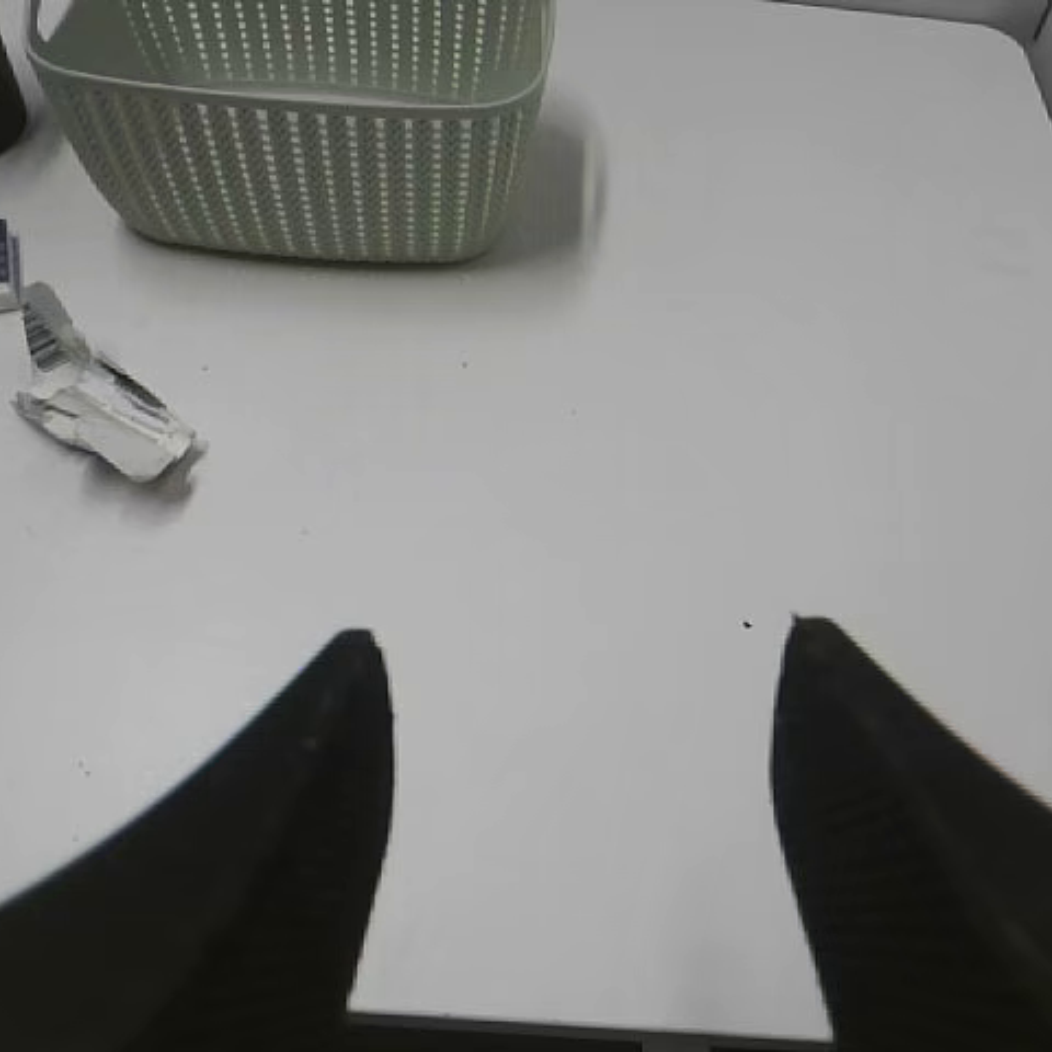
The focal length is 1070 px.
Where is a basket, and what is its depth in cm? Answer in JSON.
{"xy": [292, 130], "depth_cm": 41.4}
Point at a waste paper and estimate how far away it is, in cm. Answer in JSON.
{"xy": [106, 406], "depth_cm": 40.7}
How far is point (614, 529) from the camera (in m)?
0.41
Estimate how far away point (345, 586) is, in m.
0.39
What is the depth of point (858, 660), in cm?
10.8
